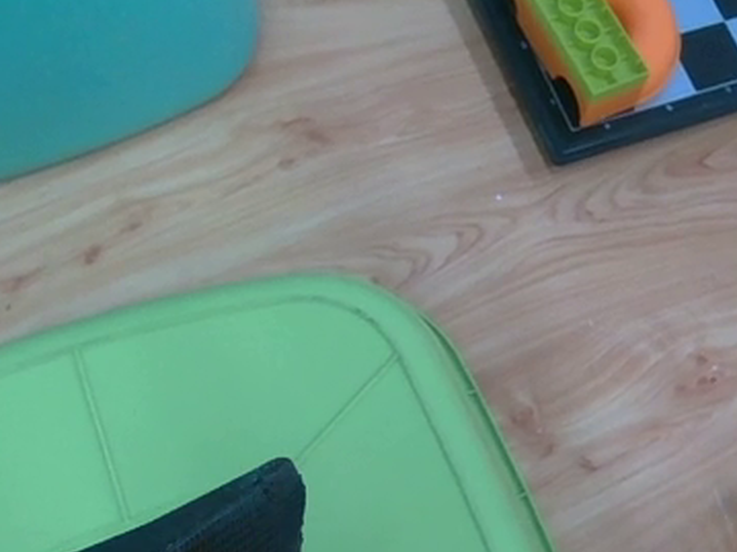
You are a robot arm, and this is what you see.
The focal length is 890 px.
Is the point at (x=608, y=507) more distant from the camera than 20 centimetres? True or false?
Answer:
true
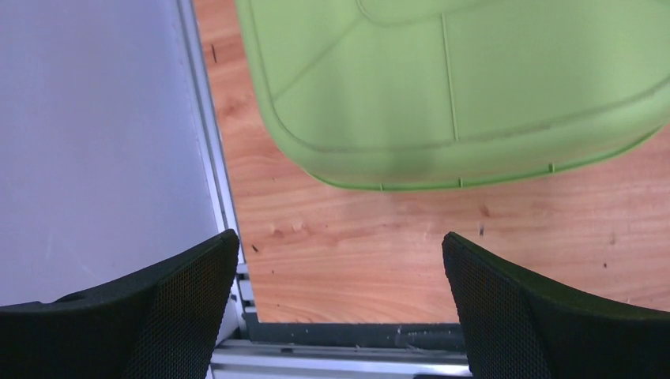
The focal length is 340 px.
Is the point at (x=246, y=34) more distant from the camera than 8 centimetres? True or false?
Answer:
true
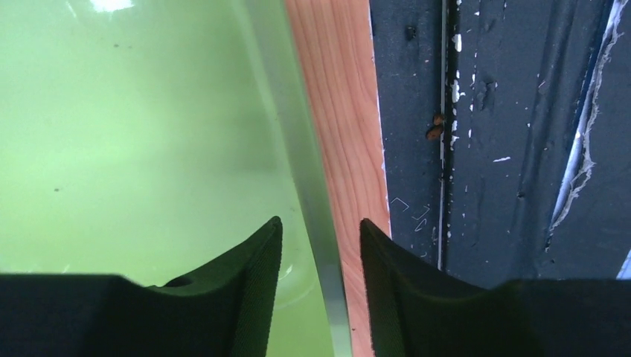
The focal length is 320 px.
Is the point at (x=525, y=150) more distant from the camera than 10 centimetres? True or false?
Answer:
true
